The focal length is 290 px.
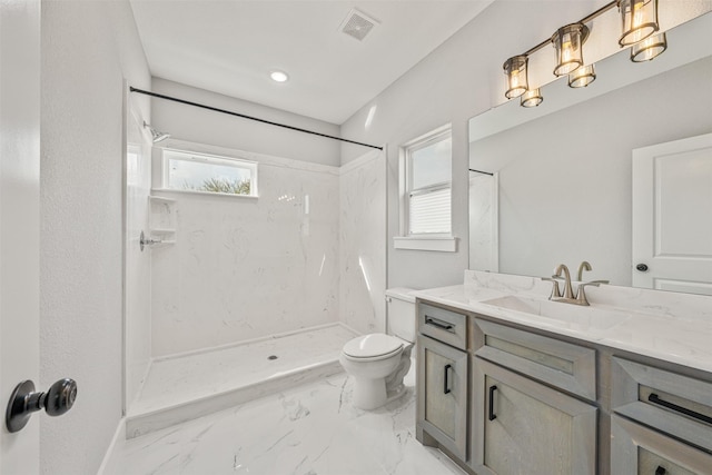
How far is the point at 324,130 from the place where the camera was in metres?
3.50

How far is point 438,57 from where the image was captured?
219 cm

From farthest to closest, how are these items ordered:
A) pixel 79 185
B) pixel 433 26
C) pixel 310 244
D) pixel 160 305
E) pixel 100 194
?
pixel 310 244
pixel 160 305
pixel 433 26
pixel 100 194
pixel 79 185

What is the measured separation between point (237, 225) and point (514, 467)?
2.78m

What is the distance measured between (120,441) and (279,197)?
227 centimetres

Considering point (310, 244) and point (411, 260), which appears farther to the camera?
point (310, 244)

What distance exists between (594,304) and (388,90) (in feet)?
7.64

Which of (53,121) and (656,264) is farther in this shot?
(656,264)

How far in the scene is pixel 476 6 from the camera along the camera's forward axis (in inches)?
72.1

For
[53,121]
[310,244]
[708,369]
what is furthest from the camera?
[310,244]

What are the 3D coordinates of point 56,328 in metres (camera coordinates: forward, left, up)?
(0.93, 0.97, -0.30)

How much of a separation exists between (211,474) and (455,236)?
1.96m

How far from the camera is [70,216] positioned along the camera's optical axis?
1.03 meters

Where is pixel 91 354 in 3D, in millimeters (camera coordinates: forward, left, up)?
(1203, 1111, -491)

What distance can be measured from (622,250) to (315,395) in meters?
2.05

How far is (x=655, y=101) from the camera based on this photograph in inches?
47.3

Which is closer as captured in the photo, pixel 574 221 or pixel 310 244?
pixel 574 221

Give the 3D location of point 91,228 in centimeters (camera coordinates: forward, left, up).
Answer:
(121, 111, 4)

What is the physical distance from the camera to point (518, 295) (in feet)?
5.11

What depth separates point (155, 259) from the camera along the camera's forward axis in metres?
2.56

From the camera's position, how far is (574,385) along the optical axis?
38.4 inches

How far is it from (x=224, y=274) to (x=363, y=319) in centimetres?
149

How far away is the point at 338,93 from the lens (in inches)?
113
